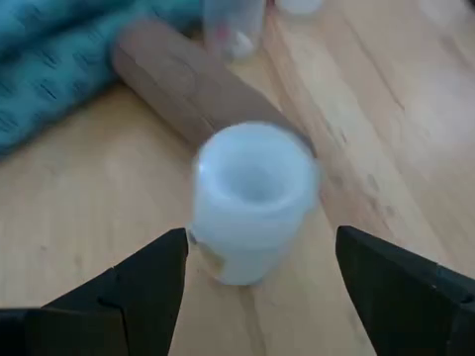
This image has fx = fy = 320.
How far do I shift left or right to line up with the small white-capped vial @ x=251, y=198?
0.005 meters left
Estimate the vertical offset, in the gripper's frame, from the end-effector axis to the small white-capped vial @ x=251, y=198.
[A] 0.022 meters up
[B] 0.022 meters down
A
